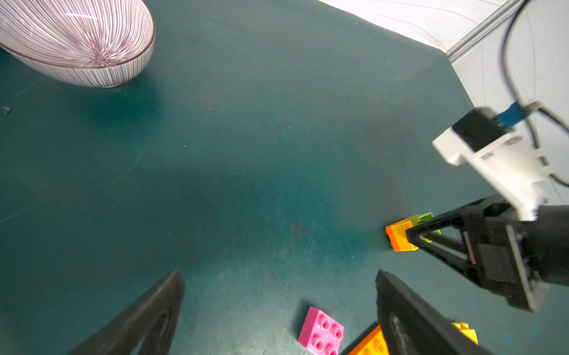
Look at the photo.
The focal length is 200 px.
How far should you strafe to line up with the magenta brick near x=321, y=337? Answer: right 1.4 in
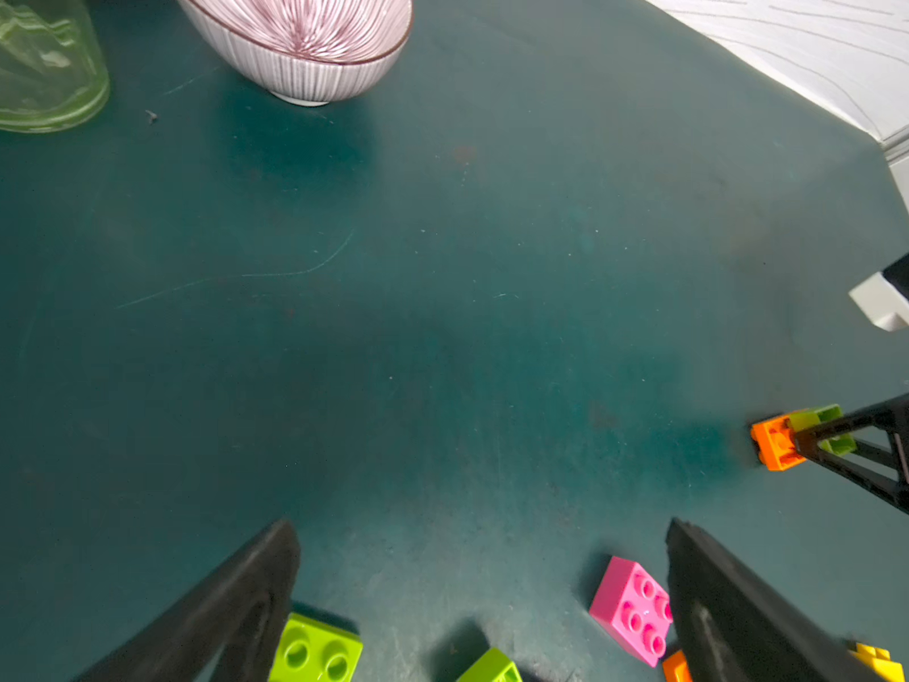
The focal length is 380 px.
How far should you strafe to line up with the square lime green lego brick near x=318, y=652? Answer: left 2.5 in
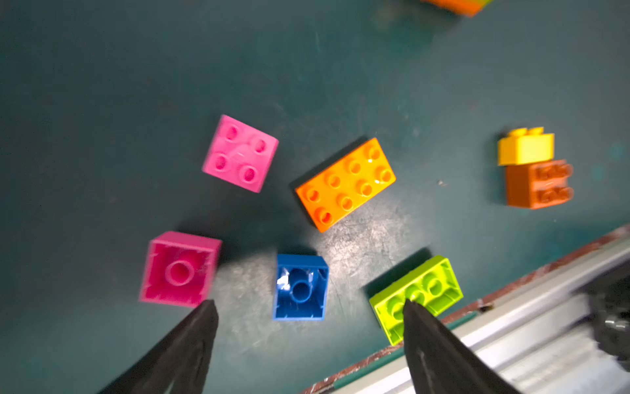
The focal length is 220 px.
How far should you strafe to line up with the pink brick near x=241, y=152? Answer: left 1.6 in
